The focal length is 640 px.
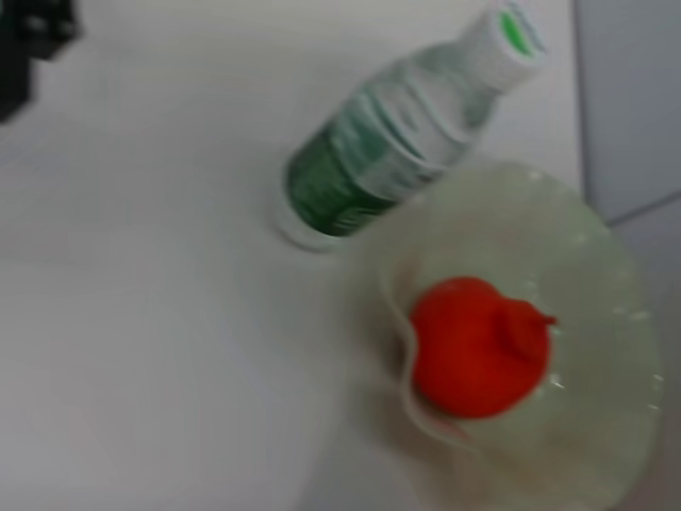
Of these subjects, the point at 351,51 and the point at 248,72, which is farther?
the point at 351,51

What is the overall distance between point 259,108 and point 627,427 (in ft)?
0.987

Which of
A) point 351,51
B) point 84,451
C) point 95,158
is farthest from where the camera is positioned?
point 351,51

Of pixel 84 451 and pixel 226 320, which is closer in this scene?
pixel 84 451

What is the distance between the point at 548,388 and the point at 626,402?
48mm

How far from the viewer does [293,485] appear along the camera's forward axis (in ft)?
1.081

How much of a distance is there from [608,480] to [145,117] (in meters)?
0.335

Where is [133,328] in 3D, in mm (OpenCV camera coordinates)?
(-104, 35, 314)

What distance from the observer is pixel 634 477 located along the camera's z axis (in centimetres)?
37.8

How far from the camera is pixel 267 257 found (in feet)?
1.197

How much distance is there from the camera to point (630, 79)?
53.1cm

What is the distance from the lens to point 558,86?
57.1 centimetres

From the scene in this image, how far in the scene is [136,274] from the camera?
0.324 metres

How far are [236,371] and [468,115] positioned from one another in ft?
0.563

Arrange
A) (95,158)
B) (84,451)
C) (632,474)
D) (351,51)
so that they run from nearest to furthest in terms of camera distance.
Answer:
(84,451) → (95,158) → (632,474) → (351,51)

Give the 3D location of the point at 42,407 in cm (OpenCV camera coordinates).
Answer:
(-13.3, 6.5, 28.3)

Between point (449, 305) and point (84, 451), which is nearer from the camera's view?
point (84, 451)

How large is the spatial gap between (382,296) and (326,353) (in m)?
0.057

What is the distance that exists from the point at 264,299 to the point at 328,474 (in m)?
0.099

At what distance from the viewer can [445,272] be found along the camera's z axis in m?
0.421

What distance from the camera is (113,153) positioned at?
1.109 feet

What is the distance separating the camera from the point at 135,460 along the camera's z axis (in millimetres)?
295

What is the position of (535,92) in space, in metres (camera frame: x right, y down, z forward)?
(0.160, -0.140, 0.552)
